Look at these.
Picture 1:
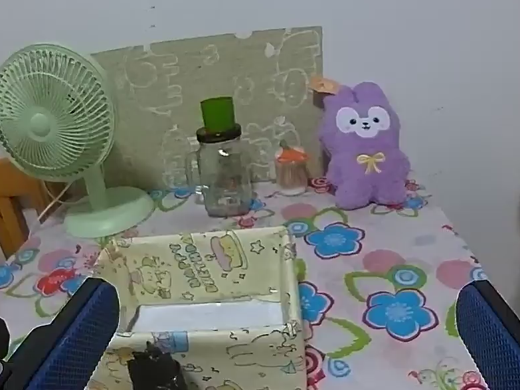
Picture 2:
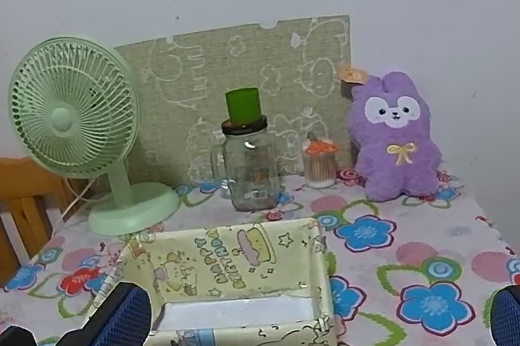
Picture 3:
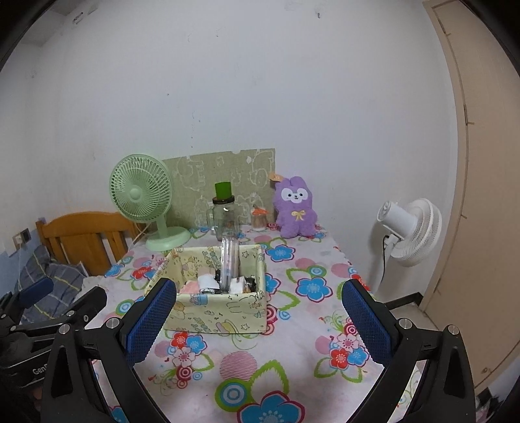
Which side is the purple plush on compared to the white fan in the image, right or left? left
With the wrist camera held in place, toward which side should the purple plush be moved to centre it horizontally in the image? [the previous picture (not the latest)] left
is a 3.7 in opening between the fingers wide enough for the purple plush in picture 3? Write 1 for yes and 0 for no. 0
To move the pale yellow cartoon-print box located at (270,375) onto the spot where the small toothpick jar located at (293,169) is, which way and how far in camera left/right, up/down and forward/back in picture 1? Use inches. right by 1.0, up by 6.3, forward by 15.8
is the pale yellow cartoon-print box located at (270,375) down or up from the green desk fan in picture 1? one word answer down
